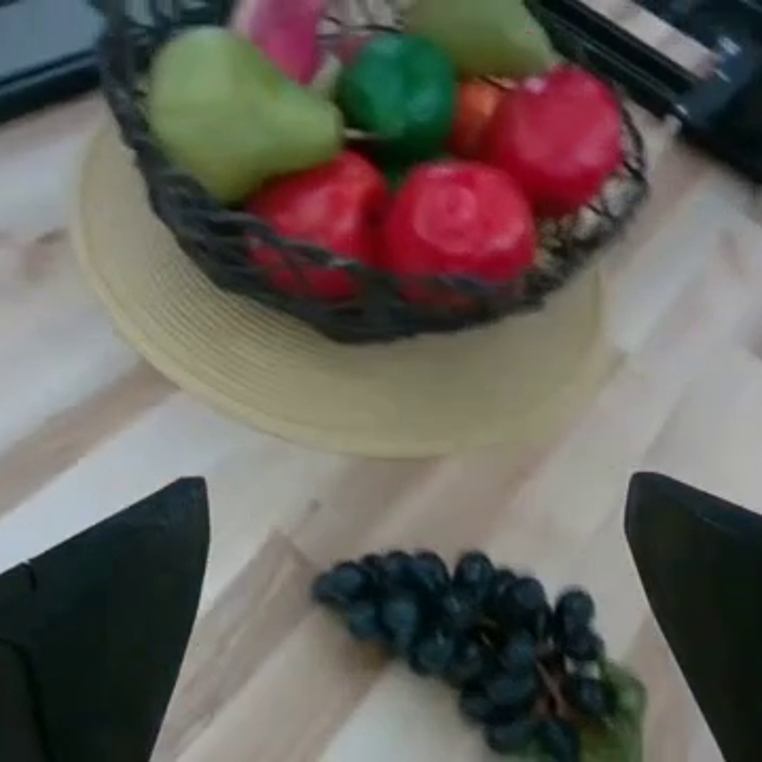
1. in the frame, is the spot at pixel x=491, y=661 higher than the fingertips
No.
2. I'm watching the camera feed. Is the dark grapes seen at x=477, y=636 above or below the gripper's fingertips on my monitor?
The dark grapes seen at x=477, y=636 appears below the gripper's fingertips in the 2D image.
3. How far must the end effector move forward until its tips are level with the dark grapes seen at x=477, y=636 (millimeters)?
I'd say 146 mm.
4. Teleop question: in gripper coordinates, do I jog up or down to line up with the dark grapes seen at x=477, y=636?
Move down.
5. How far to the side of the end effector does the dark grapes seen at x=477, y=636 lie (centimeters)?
It's 4.2 cm to the right.
